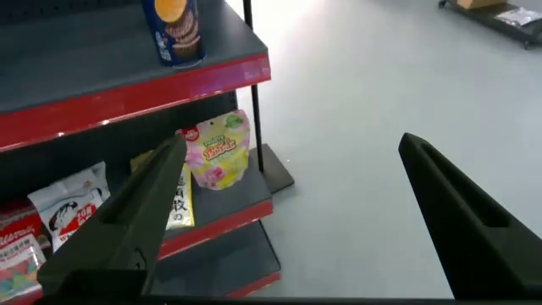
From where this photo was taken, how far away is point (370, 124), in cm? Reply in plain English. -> Point (370, 124) sits 160.2 cm from the camera.
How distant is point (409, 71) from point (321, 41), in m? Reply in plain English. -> As the crow flies, point (321, 41) to point (409, 71) is 0.666 m.
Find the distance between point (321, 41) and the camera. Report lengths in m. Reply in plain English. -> From the lens, point (321, 41) is about 2.100 m away.
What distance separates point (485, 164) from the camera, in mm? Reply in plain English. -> Point (485, 164) is at a depth of 1454 mm.
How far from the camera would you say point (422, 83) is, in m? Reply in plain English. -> Along the camera's viewing axis, point (422, 83) is 1.849 m out.
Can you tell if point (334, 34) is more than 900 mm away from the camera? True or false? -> True.
